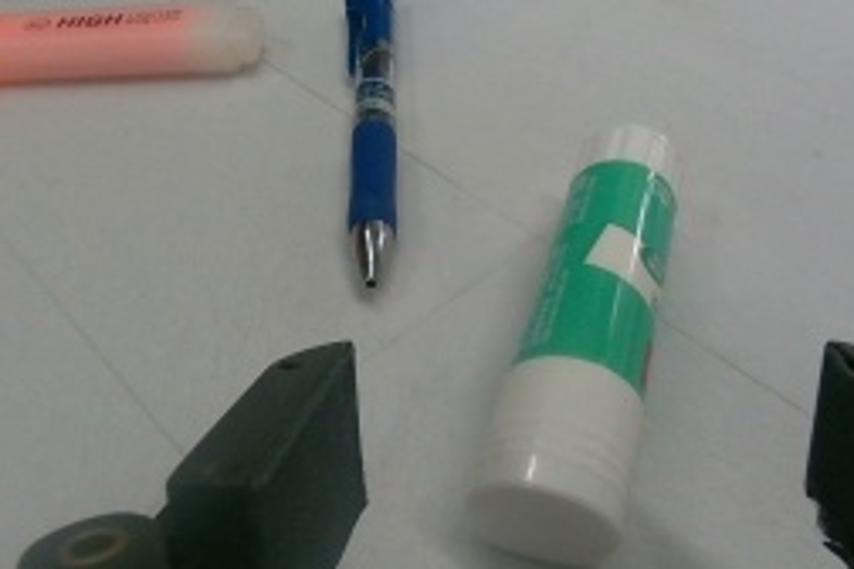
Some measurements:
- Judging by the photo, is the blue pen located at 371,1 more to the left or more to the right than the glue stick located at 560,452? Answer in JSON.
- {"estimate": "left"}
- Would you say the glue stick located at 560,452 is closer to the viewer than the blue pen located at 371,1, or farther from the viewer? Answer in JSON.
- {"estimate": "closer"}
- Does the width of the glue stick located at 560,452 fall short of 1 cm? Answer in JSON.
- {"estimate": false}
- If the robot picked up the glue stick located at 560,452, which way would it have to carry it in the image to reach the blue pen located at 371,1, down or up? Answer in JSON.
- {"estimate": "up"}
